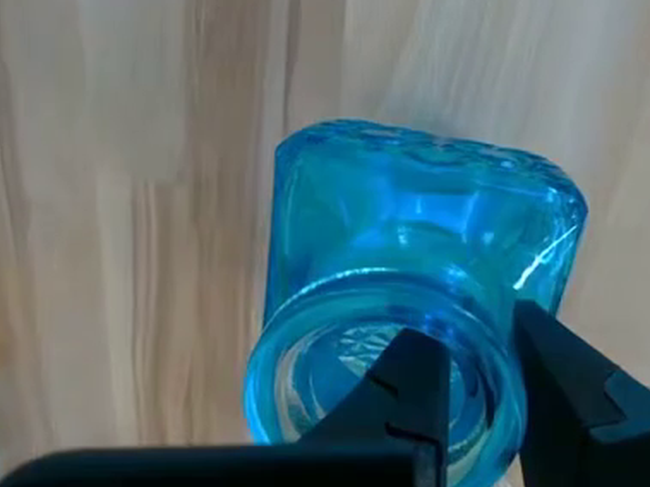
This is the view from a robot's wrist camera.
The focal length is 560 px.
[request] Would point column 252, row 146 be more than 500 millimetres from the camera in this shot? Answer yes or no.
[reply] no
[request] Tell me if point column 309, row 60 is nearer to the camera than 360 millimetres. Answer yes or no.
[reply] yes
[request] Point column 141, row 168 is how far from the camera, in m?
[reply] Point column 141, row 168 sits about 0.279 metres away.
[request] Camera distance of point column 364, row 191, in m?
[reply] It's 0.114 metres away.
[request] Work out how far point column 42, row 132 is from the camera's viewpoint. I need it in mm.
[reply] 281 millimetres.
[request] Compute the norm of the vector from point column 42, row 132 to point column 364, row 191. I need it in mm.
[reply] Approximately 219 millimetres.
